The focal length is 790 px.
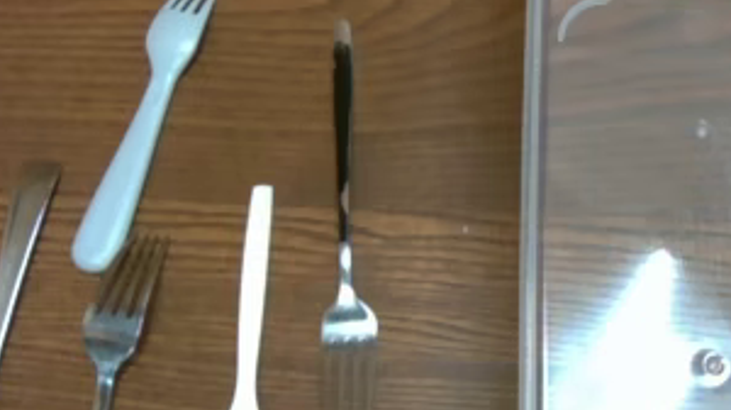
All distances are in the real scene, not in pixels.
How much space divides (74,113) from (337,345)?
0.176m

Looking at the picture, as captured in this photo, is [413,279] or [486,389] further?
[413,279]

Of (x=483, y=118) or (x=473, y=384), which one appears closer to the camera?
(x=473, y=384)

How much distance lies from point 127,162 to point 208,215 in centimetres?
4.7

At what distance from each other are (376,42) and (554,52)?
9.1 cm

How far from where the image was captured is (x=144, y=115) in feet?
1.363

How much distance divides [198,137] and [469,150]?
131 mm

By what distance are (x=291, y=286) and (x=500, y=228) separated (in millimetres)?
101

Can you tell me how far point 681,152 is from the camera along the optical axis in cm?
37.4

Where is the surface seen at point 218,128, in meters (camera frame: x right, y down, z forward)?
(-0.069, -0.037, 0.412)

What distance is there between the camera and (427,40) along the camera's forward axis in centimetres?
41.6

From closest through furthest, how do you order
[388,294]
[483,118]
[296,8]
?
[388,294], [483,118], [296,8]

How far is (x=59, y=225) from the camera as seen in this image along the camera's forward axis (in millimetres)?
404

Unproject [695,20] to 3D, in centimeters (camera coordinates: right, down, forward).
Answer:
(17.3, -9.8, 39.9)

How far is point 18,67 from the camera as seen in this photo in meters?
0.439

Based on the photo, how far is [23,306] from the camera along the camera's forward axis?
39.2cm

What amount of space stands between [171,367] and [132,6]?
191mm

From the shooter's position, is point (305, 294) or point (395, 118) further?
point (395, 118)

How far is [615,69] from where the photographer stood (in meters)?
0.395

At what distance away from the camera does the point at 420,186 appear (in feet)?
1.268

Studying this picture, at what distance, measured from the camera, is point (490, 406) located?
344mm

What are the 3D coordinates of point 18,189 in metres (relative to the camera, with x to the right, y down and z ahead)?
(-0.159, -0.006, 0.414)

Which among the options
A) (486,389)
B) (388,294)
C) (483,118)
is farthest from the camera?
(483,118)
